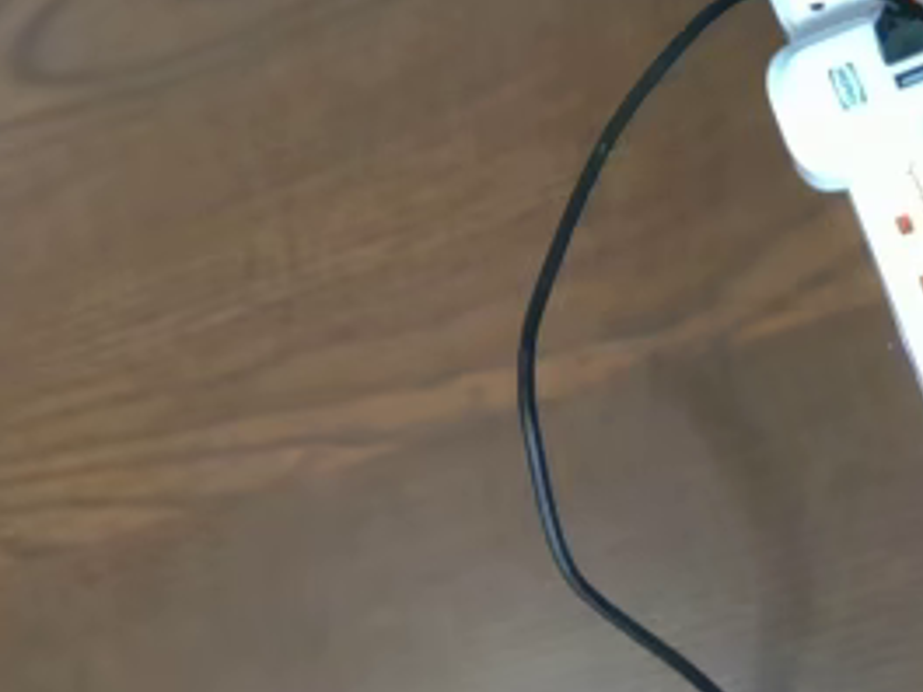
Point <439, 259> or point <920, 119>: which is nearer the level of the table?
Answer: Point <439, 259>
